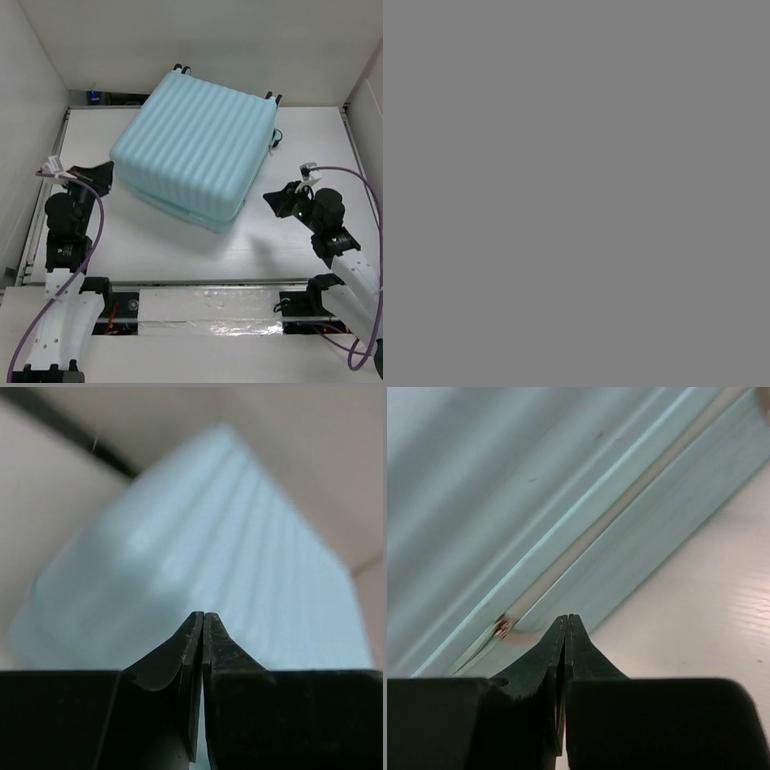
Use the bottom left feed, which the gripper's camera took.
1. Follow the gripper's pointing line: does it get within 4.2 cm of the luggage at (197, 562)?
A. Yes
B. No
B.
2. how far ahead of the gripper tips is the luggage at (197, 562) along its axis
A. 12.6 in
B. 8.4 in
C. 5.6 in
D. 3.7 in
D.
